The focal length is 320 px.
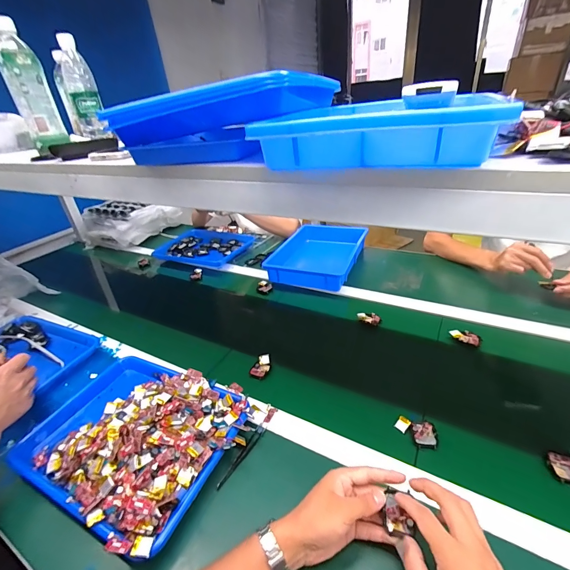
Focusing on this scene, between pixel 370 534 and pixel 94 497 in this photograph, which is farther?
pixel 94 497

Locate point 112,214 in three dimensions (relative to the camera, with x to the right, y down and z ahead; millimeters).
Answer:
(-675, -278, 1239)

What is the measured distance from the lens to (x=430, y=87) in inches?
12.31

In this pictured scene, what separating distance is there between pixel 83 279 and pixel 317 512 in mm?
1400

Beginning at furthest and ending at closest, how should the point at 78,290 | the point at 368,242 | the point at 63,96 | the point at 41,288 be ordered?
the point at 368,242 → the point at 78,290 → the point at 41,288 → the point at 63,96

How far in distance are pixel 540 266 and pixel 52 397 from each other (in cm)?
108.7

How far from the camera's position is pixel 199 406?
0.527 m

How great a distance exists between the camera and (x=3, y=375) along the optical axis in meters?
0.490

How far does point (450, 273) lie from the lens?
1010mm

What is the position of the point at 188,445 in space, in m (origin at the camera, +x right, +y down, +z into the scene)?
(-0.139, 0.231, 0.455)

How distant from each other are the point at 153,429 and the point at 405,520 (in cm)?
36.7

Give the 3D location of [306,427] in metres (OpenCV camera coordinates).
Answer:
(0.037, 0.247, 0.549)

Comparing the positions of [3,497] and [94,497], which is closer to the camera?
[94,497]

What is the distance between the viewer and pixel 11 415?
49.5 centimetres

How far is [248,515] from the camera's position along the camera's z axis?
1.559ft

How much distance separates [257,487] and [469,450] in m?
0.328

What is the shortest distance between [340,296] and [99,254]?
106.2 cm

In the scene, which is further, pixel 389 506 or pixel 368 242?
pixel 368 242

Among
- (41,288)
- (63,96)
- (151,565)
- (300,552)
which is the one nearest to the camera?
(300,552)

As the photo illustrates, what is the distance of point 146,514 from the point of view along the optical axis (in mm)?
394

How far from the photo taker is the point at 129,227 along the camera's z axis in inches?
46.09

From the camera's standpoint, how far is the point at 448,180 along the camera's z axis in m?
0.271

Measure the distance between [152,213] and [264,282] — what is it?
0.647 meters
